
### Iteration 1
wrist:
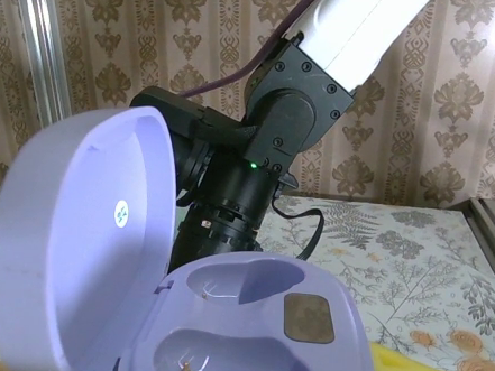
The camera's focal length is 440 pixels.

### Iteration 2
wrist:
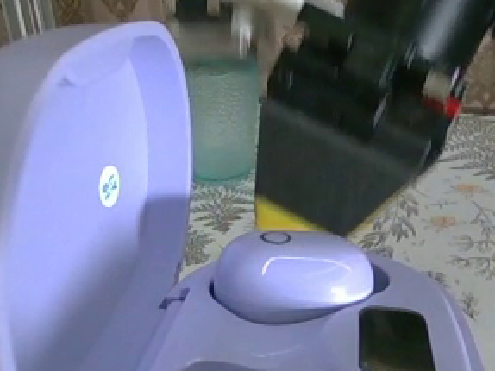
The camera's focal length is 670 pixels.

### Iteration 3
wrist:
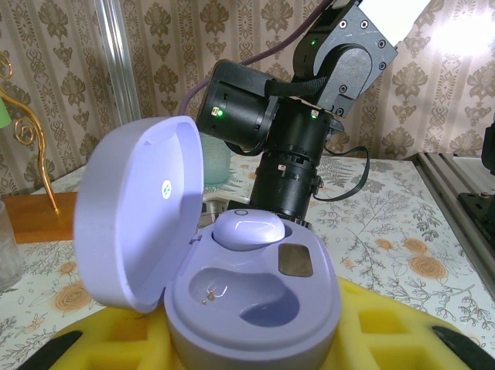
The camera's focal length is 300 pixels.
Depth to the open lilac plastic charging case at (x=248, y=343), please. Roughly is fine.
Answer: Approximately 52 mm
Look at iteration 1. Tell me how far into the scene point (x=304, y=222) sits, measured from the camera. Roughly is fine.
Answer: Approximately 617 mm
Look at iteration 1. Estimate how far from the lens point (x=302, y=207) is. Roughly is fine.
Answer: Approximately 665 mm
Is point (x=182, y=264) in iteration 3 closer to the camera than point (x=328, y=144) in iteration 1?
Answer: Yes
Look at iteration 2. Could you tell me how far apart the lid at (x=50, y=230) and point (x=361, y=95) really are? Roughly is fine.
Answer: Approximately 170 mm
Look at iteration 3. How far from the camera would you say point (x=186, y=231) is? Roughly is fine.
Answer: Approximately 94 mm
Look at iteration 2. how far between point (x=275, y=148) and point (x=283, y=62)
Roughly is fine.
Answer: Approximately 32 mm
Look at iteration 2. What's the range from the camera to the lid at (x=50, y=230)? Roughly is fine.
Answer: Approximately 75 mm
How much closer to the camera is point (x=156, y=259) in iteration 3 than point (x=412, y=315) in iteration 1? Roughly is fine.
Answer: 346 mm
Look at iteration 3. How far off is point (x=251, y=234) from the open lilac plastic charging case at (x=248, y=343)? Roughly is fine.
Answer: Approximately 34 mm
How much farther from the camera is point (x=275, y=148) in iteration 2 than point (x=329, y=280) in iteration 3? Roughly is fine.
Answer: 166 mm
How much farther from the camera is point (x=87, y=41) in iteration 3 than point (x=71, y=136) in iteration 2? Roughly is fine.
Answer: 601 mm
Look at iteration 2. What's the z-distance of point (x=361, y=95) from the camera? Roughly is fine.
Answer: Approximately 229 mm
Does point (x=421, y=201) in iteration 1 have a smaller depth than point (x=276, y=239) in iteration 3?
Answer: No
